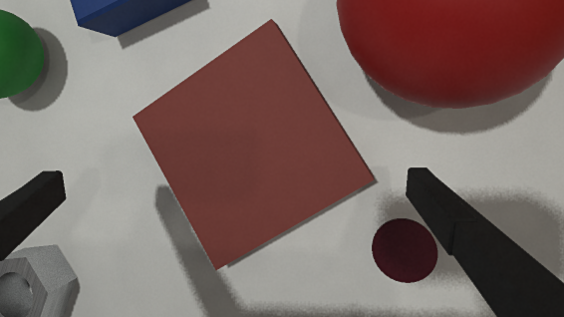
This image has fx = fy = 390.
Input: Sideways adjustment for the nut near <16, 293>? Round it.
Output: Looks like 0.11 meters to the left.
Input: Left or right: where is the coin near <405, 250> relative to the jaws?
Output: For the coin near <405, 250>, it's right.
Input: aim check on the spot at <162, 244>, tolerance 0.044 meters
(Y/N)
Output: N
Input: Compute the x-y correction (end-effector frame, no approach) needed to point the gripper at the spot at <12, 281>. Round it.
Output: About 0.11 meters to the left and 0.07 meters down.
